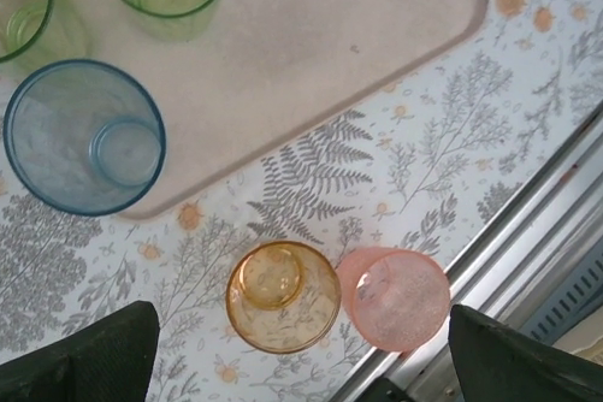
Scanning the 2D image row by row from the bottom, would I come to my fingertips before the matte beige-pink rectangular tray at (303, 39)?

yes

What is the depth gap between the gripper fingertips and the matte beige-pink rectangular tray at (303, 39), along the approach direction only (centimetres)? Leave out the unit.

31.5

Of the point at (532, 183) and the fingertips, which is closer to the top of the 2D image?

the point at (532, 183)

